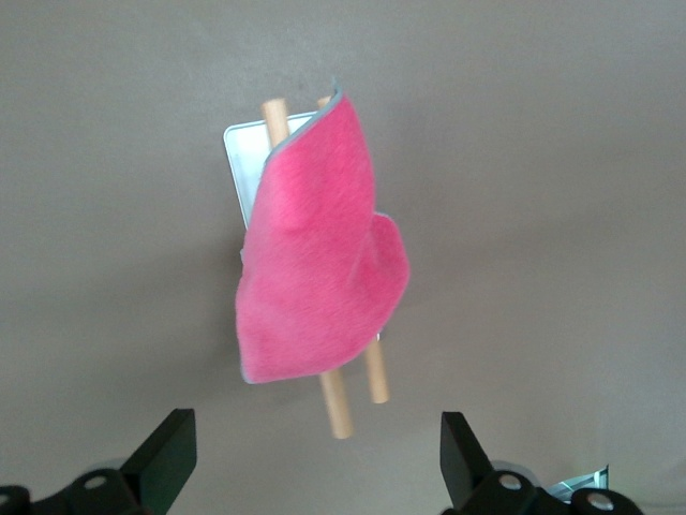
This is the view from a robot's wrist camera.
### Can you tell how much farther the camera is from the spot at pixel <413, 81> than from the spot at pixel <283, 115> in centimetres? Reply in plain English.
Behind the spot at pixel <283, 115>, at a greater camera distance, sits the spot at pixel <413, 81>, by 14.2 centimetres.

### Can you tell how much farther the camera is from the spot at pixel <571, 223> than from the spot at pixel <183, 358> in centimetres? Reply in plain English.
Behind the spot at pixel <183, 358>, at a greater camera distance, sits the spot at pixel <571, 223>, by 7.3 centimetres.

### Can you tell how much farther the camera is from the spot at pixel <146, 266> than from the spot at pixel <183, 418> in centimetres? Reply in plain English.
Behind the spot at pixel <183, 418>, at a greater camera distance, sits the spot at pixel <146, 266>, by 23.1 centimetres.

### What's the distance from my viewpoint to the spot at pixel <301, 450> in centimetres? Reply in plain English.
Relative to the camera, the spot at pixel <301, 450> sits at a depth of 45.2 centimetres.

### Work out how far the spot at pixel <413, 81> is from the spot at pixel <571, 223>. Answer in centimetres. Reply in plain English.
The real-world distance between the spot at pixel <413, 81> and the spot at pixel <571, 223> is approximately 24.5 centimetres.

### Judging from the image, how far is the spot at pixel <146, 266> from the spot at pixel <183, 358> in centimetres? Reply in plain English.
In the real scene, the spot at pixel <146, 266> and the spot at pixel <183, 358> are separated by 9.6 centimetres, point to point.

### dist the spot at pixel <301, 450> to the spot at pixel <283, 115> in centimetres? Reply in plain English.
Straight-line distance, the spot at pixel <301, 450> to the spot at pixel <283, 115>: 35.7 centimetres.

